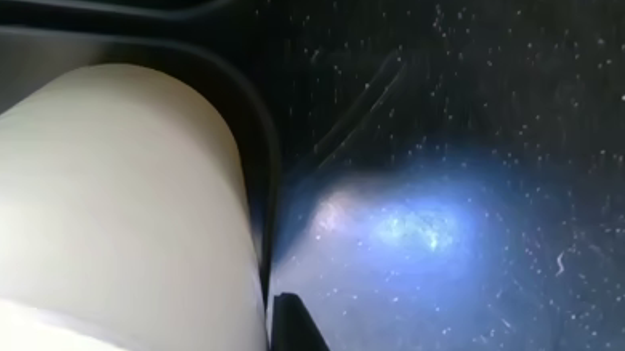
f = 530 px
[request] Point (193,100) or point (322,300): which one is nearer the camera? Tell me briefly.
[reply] That would be point (193,100).
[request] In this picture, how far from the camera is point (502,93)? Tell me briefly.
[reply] 5.0 inches, roughly.
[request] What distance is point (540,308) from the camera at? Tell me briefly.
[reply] Roughly 5.6 inches from the viewpoint.
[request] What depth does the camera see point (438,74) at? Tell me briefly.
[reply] I'd say 5.0 inches.
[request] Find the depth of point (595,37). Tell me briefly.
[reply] Around 4.7 inches.
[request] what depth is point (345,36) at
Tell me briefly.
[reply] It's roughly 4.9 inches from the lens.
